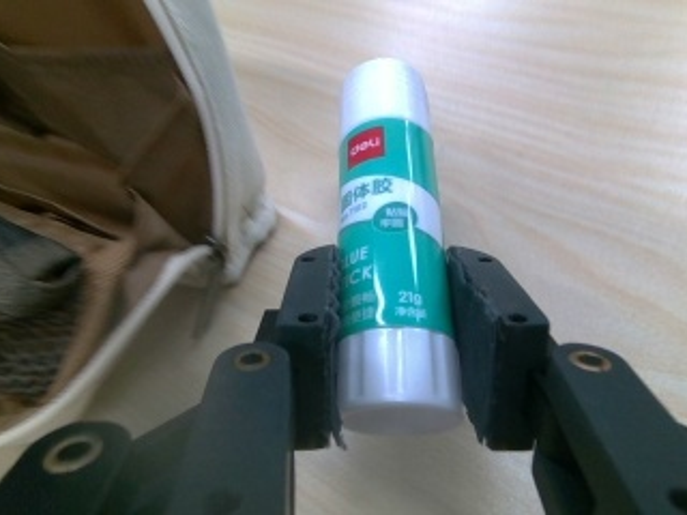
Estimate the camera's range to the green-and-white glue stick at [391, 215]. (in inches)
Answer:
4.1 inches
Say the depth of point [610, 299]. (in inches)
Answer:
5.4 inches
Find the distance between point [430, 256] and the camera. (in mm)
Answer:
98 millimetres
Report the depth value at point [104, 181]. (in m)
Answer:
0.193 metres
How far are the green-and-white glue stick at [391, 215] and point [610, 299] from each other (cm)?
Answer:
8.0 centimetres
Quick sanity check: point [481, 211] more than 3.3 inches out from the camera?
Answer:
Yep
